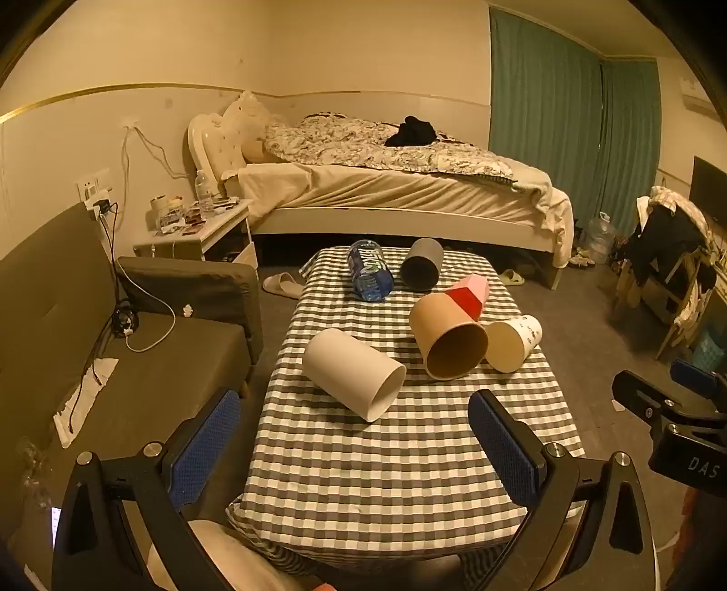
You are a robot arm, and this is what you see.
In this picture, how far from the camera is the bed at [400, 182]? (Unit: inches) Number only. 47.4
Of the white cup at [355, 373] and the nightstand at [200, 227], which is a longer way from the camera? nightstand
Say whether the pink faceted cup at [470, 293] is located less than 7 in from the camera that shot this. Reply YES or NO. NO
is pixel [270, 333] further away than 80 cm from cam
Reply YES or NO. YES
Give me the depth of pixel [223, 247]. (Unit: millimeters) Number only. 1247
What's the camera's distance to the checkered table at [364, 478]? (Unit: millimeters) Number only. 237
